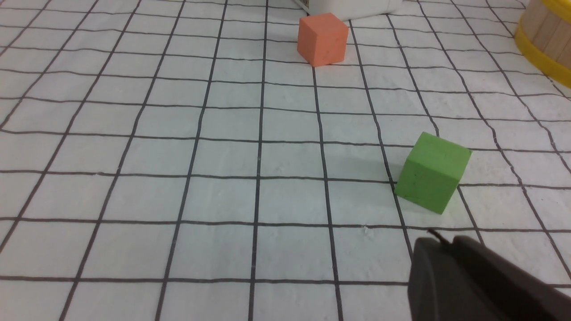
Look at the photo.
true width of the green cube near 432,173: 34 mm
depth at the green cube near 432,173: 252 mm
